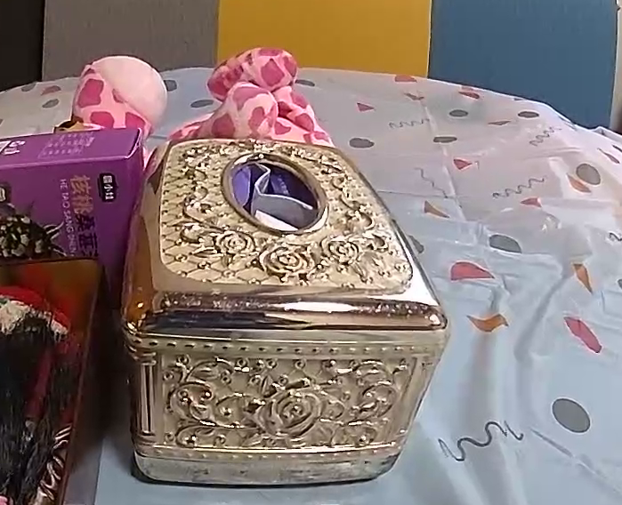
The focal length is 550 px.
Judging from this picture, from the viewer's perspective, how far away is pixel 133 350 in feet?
0.584

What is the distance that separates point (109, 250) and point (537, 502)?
0.893ft

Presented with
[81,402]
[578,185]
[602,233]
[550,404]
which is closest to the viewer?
[81,402]

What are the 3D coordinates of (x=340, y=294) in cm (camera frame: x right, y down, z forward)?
(1.0, 1.4, 18.7)

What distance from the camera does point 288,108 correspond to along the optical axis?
0.397 meters

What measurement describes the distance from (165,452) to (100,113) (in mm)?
273

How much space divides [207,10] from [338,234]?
2.853 ft

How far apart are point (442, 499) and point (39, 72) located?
118.2cm

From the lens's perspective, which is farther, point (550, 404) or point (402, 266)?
point (550, 404)

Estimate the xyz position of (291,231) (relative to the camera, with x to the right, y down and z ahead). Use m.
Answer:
(-0.007, -0.008, 0.212)

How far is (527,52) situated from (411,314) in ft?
2.970

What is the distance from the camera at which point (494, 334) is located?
1.147 ft

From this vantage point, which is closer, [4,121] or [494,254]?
[494,254]

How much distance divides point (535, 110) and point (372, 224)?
0.599 meters

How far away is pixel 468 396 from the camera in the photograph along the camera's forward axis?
29.4 cm

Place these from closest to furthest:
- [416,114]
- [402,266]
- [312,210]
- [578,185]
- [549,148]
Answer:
[402,266]
[312,210]
[578,185]
[549,148]
[416,114]

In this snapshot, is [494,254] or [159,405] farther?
[494,254]

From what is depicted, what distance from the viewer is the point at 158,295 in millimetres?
177

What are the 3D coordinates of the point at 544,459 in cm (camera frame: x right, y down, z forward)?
(13.1, 10.2, 26.2)

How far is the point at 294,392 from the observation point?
193 millimetres

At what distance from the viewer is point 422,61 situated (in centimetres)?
93.3

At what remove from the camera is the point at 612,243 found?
0.485m

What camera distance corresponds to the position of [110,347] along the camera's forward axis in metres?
0.257
